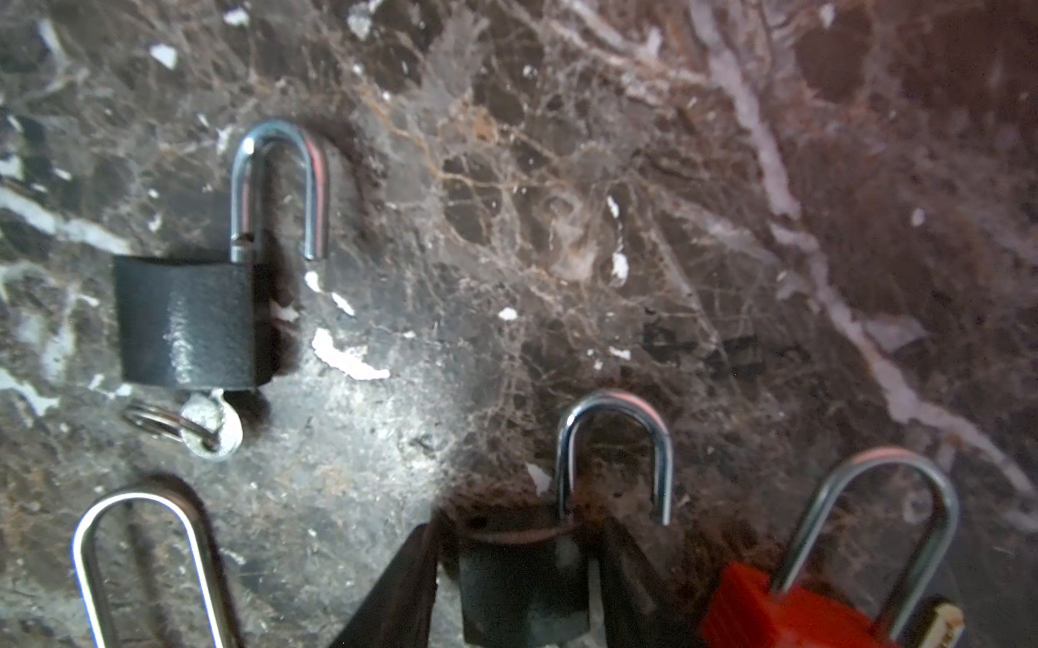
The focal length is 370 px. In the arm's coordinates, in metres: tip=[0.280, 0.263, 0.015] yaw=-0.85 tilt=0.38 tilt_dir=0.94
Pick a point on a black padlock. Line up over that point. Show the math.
Black padlock: pixel (520, 549)
Spot straight below the gripper: (510, 542)
Gap right in the picture ≈ 0.003 m
Gap up in the picture ≈ 0.004 m
Picture right, in the arm's axes = (cos(yaw), sin(yaw)) = (cos(-0.85), sin(-0.85)) = (0.660, -0.751)
Picture up, in the arm's axes = (-sin(yaw), cos(yaw)) = (0.751, 0.660)
Move = gap right × picture right + gap up × picture up = 0.003 × (0.660, -0.751) + 0.004 × (0.751, 0.660) = (0.005, 0.000) m
Goal = tip + move = (0.280, 0.263) + (0.005, 0.000) = (0.285, 0.263) m
Distance to move = √(0.005² + 0.000²) = 0.005 m
Lined up to begin with (within 0.02 m)? 0.005 < 0.02, so yes
